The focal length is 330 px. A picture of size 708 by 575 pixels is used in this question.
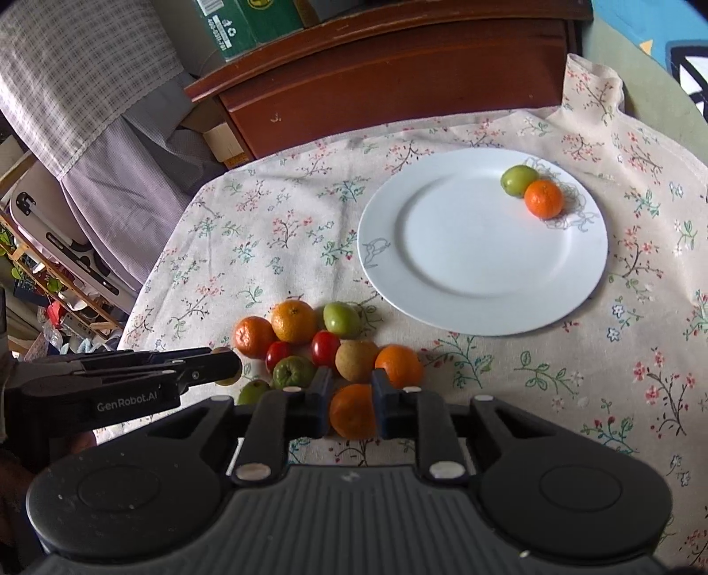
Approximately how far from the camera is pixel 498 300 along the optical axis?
0.202 meters

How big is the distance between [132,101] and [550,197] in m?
0.665

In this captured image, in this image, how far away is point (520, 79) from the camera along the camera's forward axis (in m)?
0.278

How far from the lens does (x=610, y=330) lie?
0.162 meters

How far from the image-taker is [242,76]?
1.017 ft

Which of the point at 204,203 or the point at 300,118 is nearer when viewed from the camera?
the point at 300,118

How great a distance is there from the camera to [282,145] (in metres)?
0.410

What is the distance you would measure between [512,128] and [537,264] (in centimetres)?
20.6

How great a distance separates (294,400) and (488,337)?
140mm

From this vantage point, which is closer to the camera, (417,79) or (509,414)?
(509,414)

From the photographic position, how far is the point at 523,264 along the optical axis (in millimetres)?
214

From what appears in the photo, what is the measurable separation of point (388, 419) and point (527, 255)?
0.604 feet

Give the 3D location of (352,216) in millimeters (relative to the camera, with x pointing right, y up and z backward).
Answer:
(3, 78, -311)

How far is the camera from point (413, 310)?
0.215 metres

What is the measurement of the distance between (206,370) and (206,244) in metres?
0.251

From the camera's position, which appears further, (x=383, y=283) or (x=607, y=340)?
(x=383, y=283)

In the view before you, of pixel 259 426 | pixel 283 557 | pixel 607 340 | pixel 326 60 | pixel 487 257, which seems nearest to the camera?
pixel 283 557

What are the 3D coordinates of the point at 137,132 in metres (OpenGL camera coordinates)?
(-0.393, 0.305, -0.462)

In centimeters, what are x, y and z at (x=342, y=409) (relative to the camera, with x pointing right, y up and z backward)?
(-0.3, -6.3, -17.8)

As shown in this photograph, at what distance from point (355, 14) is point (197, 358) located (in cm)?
34.2

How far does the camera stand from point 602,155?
0.249 metres

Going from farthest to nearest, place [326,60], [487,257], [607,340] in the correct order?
[326,60], [487,257], [607,340]

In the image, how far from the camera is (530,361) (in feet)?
0.582
